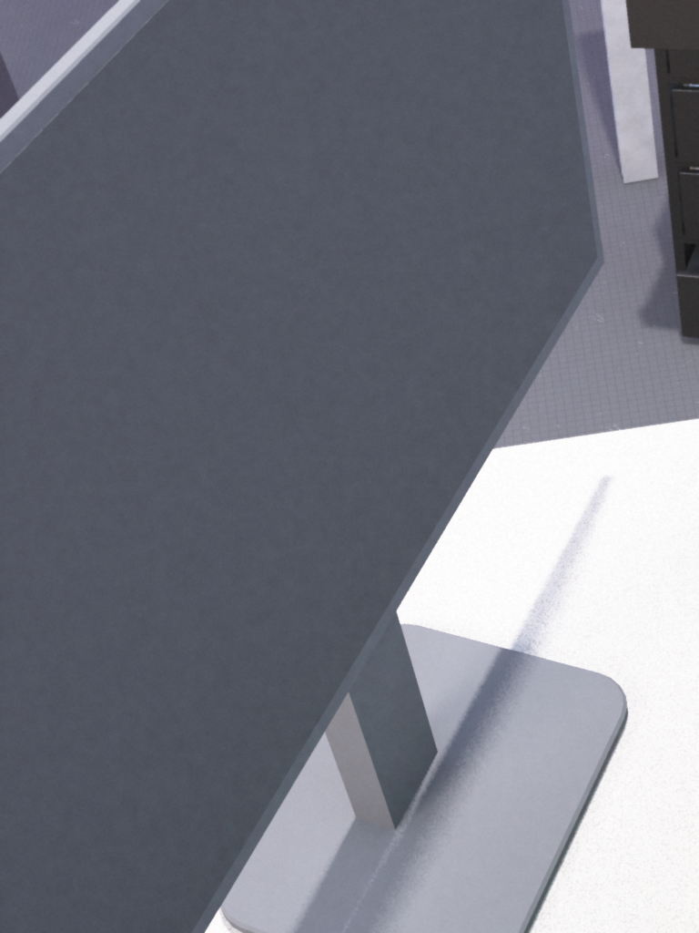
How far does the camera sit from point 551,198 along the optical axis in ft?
3.061

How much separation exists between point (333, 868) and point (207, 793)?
220mm

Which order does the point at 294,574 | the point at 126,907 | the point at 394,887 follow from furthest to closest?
the point at 394,887 > the point at 294,574 > the point at 126,907

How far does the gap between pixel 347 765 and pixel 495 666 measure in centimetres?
13.5

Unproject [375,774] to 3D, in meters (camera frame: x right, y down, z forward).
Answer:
(0.014, 0.163, 0.902)

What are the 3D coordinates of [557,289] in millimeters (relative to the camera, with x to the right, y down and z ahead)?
(118, -100, 966)

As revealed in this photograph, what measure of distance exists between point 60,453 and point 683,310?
6.620 ft

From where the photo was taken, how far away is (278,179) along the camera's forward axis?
0.685 m

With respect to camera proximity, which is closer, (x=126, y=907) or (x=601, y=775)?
(x=126, y=907)

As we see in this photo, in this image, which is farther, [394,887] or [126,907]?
[394,887]

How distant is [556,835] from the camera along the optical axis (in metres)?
0.913

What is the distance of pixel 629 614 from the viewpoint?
102.3cm

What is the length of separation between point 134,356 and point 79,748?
14.8cm

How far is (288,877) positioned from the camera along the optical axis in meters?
0.930

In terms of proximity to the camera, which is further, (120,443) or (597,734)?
(597,734)

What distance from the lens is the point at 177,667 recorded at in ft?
2.260

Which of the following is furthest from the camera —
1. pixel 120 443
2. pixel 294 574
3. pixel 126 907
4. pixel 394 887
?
pixel 394 887

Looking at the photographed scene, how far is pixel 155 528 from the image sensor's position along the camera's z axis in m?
0.655

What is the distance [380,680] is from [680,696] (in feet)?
0.640

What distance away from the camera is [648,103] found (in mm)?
2763

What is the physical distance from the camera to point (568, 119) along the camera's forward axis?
933 mm

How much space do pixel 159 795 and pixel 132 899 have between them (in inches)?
1.69

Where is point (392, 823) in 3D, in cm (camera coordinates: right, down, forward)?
(2.4, 19.5, 93.2)
